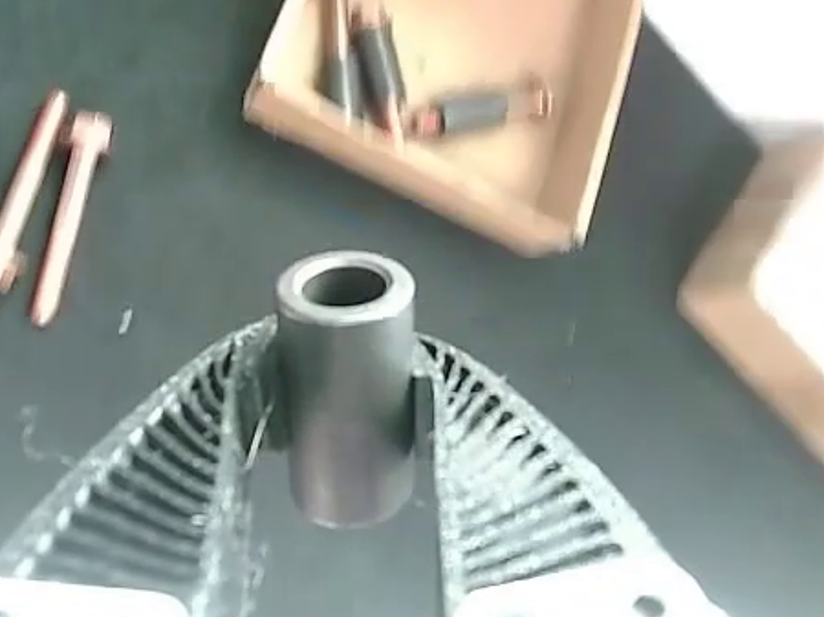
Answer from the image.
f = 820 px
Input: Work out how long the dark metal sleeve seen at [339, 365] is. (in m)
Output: 0.042 m.
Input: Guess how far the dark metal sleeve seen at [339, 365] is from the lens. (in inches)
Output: 4.4 in.
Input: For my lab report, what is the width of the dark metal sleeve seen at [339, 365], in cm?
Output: 1.9 cm.
